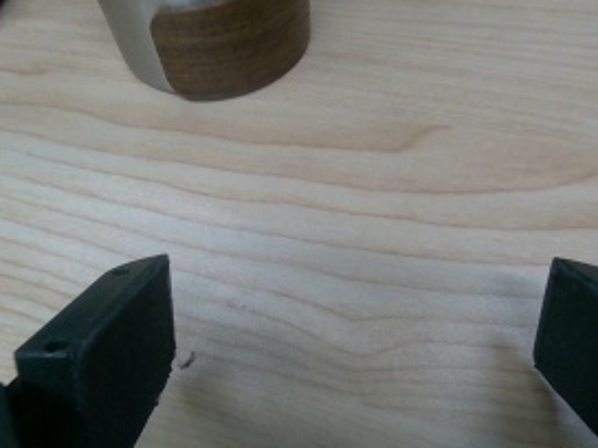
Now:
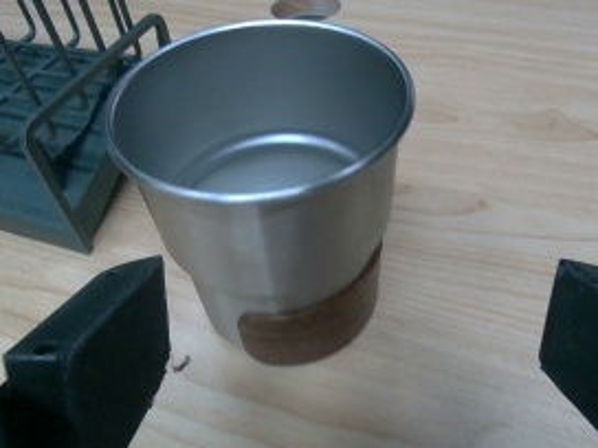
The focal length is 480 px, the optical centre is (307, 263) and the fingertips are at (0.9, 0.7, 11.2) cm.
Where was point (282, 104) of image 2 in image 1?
out of view
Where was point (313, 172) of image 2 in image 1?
out of view
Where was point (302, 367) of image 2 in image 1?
[231, 102]
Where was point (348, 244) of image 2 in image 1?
out of view
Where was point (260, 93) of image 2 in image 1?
out of view
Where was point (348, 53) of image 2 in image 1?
out of view
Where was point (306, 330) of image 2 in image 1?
[228, 32]
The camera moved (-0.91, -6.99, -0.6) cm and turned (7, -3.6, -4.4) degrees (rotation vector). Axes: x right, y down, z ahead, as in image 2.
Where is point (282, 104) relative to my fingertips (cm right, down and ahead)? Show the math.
Match in image 1: out of view, so can't triangulate
Depth ≈ 16.0 cm
Right of the camera = (x - centre x) × depth / focal length = (282 - 307) × 16.0 / 480 = -0.8 cm
Down from the camera = (y - centre y) × depth / focal length = (104 - 263) × 16.0 / 480 = -5.3 cm
From the fingertips = (right, down, depth) - fingertips = (-0.8, -5.3, 16.0) - (0.9, 0.7, 11.2) = (-1.7, -6.0, 4.8) cm
Would closing now pinch that exact spot? no
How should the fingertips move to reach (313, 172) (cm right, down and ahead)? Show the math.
Match in image 1: out of view, so can't triangulate
Depth ≈ 15.9 cm
Right of the camera = (x - centre x) × depth / focal length = (313 - 307) × 15.9 / 480 = 0.2 cm
Down from the camera = (y - centre y) × depth / focal length = (172 - 263) × 15.9 / 480 = -3.0 cm
From the fingertips = (right, down, depth) - fingertips = (0.2, -3.0, 15.9) - (0.9, 0.7, 11.2) = (-0.7, -3.7, 4.7) cm
Would closing now pinch that exact spot? no
